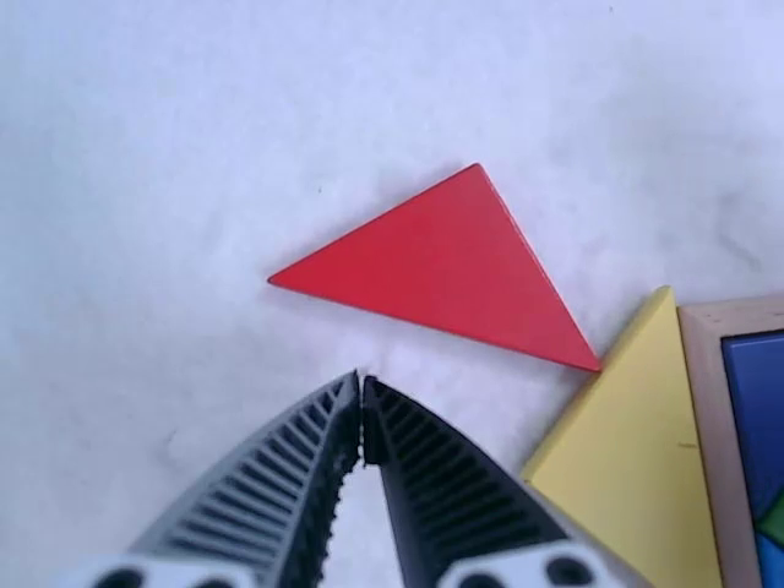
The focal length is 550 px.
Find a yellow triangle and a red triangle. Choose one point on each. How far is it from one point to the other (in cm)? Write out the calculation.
Yellow triangle: pixel (625, 455), depth ≈ 14.8 cm
Red triangle: pixel (447, 271), depth ≈ 15.3 cm
Offset in the image plane ≈ 6.8 cm
Depth offset = 15.3 - 14.8 = 0.5 cm
Straight-line distance = sqrt(offset in the image plane^2 + depth offset^2) = sqrt(6.8^2 + 0.5^2) = 6.8 cm
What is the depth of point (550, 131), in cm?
16.6
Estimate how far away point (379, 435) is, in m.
0.11
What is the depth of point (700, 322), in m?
0.16
